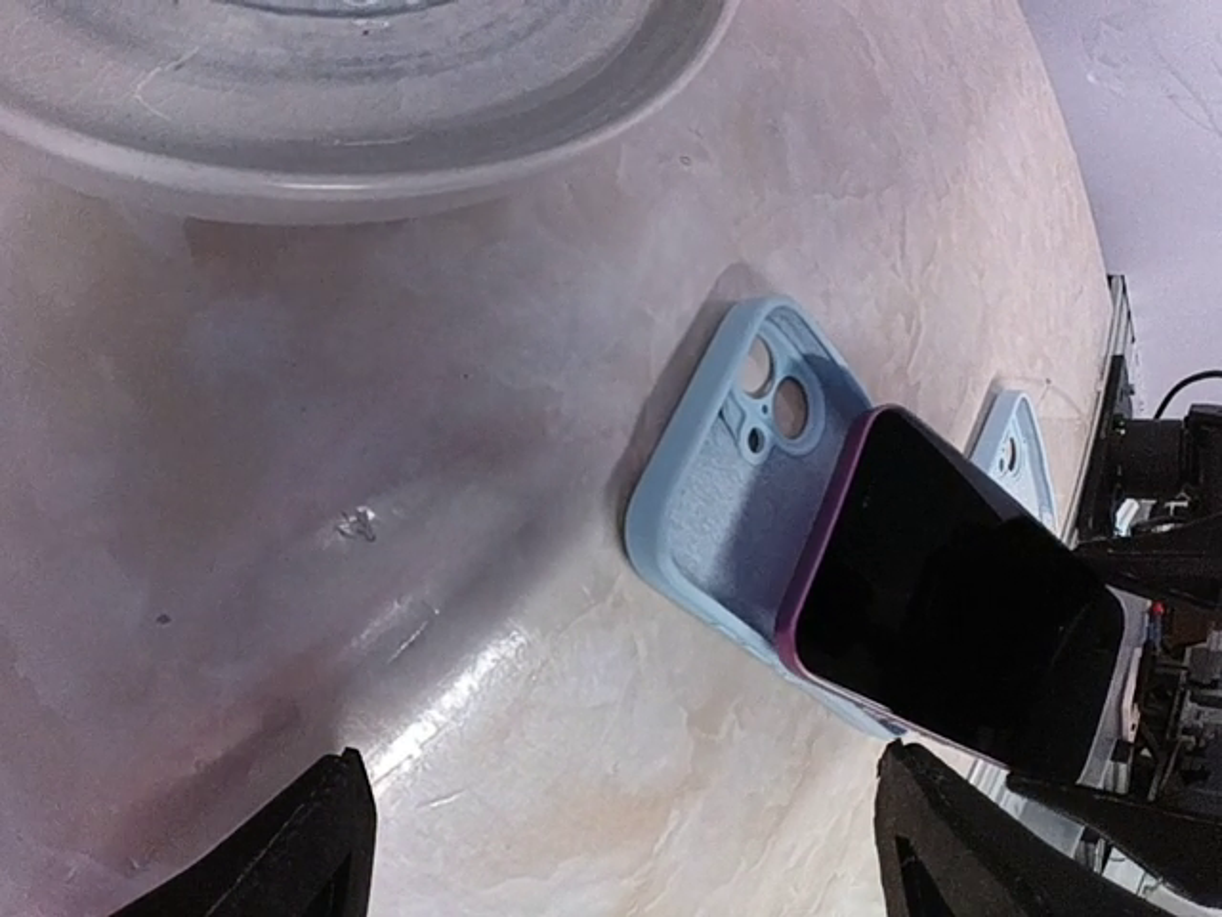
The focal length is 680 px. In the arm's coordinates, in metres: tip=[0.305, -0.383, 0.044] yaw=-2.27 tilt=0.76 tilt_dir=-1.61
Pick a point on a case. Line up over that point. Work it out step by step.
Case: at (736, 490)
Going straight down, the gripper lands at: (505, 720)
Gap right in the image ~ 0.060 m
Gap up in the image ~ 0.042 m
Image right, in the arm's axes = (cos(yaw), sin(yaw)) = (cos(-2.27), sin(-2.27)) = (-0.644, -0.765)
Image up, in the arm's axes = (-sin(yaw), cos(yaw)) = (0.765, -0.644)
Move = gap right * image right + gap up * image up = 0.060 * (-0.644, -0.765) + 0.042 * (0.765, -0.644) = (-0.007, -0.073) m
New position = tip + move = (0.305, -0.383) + (-0.007, -0.073) = (0.298, -0.456) m
Distance to move = sqrt((-0.007)**2 + (-0.073)**2) = 0.073 m
Already lined up (within 0.02 m)? 0.073 >= 0.02, so no
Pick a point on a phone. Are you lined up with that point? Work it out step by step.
Phone: at (946, 612)
Going straight down, the gripper lands at: (505, 720)
Gap right in the image ~ 0.106 m
Gap up in the image ~ 0.009 m
Image right, in the arm's axes = (cos(yaw), sin(yaw)) = (cos(-2.27), sin(-2.27)) = (-0.644, -0.765)
Image up, in the arm's axes = (-sin(yaw), cos(yaw)) = (0.765, -0.644)
Move = gap right * image right + gap up * image up = 0.106 * (-0.644, -0.765) + 0.009 * (0.765, -0.644) = (-0.061, -0.087) m
New position = tip + move = (0.305, -0.383) + (-0.061, -0.087) = (0.244, -0.470) m
Distance to move = sqrt((-0.061)**2 + (-0.087)**2) = 0.106 m
Lined up (within 0.02 m)? 0.106 >= 0.02, so no
